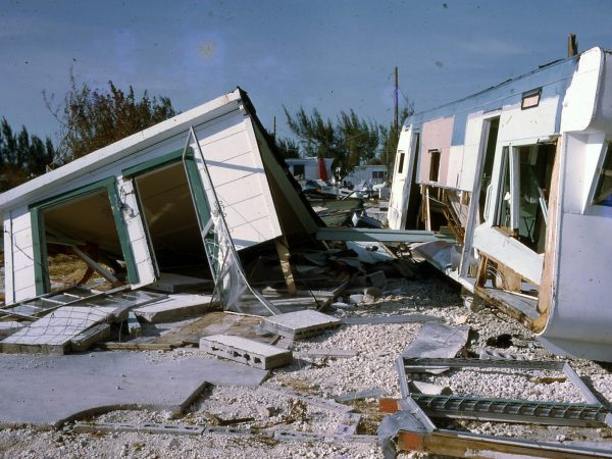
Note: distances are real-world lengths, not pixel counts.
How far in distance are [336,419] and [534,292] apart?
2.80 m

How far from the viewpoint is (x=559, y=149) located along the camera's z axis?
4910 mm

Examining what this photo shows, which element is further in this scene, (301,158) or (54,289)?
(301,158)

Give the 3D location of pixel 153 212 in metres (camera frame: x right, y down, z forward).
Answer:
(-2.79, -0.31, 11.05)

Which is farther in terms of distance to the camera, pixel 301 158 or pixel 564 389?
pixel 301 158

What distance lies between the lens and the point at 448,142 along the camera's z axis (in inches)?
340

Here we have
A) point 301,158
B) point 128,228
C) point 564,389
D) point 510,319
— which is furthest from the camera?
point 301,158

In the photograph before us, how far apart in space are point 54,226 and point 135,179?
3097 millimetres

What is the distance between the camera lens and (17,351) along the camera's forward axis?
20.5ft

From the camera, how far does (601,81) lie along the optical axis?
4.50m

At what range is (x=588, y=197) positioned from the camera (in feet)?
15.4

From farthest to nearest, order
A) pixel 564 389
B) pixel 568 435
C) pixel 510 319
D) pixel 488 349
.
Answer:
pixel 510 319 > pixel 488 349 > pixel 564 389 > pixel 568 435

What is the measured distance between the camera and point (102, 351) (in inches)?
247

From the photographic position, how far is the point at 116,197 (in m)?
8.80

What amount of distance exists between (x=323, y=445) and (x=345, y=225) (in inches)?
378

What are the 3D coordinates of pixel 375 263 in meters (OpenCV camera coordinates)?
(1.23, 0.60, 10.62)

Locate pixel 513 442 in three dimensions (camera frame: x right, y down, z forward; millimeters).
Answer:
(1228, 1258, 3578)

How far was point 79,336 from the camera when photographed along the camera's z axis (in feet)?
20.9

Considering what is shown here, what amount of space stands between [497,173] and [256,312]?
332 cm

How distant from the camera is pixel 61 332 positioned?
21.5 ft

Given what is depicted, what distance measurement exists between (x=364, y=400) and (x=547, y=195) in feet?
11.0

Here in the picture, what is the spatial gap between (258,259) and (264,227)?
185 centimetres

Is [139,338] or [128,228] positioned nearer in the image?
[139,338]
